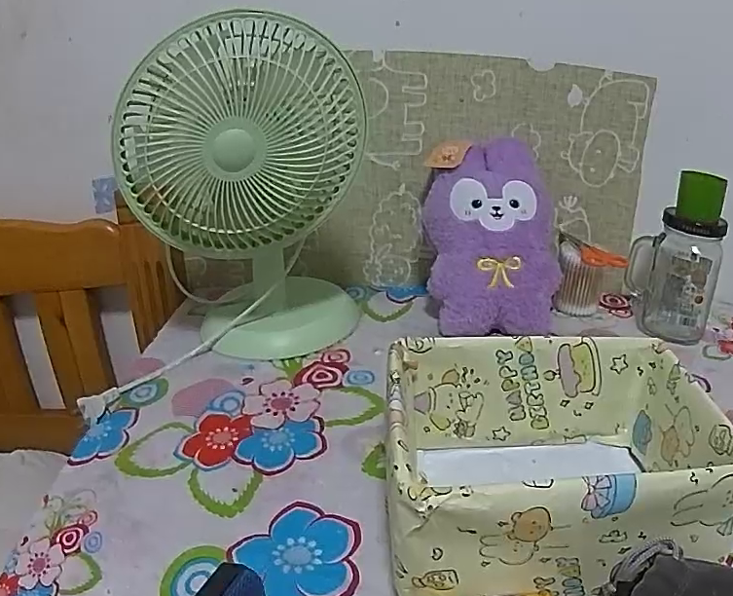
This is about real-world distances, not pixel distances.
The direct distance between point x=412, y=109 and point x=251, y=552 works out to 504 millimeters.
The direct distance between point x=361, y=10 and point x=384, y=458 works out to 485 millimeters.
The direct distance between point x=551, y=528 and point x=372, y=251 works out to 510 millimeters.
Of point x=384, y=458 and point x=372, y=251, the more remote from the camera is point x=372, y=251.
Measured from the camera, point x=551, y=528 is 261 millimeters away.
The estimated depth of point x=412, y=109 from the camera is 667 millimeters.
The z-distance from the camera to point x=251, y=552 is 353 millimeters.
Seen from the camera, point x=62, y=315 lies at a depth of 763 millimeters.
